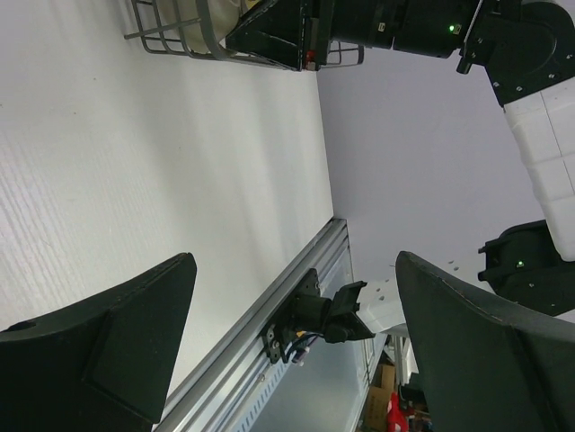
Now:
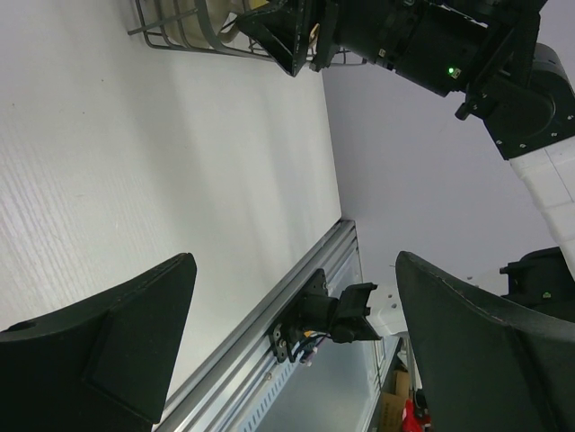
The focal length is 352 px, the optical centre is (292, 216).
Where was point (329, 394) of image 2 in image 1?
[320, 392]
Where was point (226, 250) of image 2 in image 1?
[221, 252]
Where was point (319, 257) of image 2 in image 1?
[311, 257]
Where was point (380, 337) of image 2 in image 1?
[373, 335]
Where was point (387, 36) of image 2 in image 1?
moved
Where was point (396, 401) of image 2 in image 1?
[382, 394]
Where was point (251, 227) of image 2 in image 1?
[245, 228]
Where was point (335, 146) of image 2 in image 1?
[328, 144]
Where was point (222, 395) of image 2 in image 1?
[216, 398]
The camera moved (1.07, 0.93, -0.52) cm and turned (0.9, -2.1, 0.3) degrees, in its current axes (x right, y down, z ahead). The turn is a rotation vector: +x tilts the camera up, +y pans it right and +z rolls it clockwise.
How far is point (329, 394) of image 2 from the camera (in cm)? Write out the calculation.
Same point in image 1: (320, 392)
Lens distortion: small
Without the rotation = (320, 392) rotated by (-0.9, 2.1, -0.3) degrees = (334, 399)
Shift in x = 334 − 329 = 5 px, too small to triangulate
Estimated depth ≈ 76.6 cm
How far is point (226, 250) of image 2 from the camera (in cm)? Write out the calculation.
Same point in image 1: (221, 252)
Lens distortion: small
Without the rotation = (221, 252) rotated by (-0.9, 2.1, -0.3) degrees = (234, 258)
Shift in x = 234 − 226 = 8 px, too small to triangulate
Estimated depth ≈ 46.1 cm
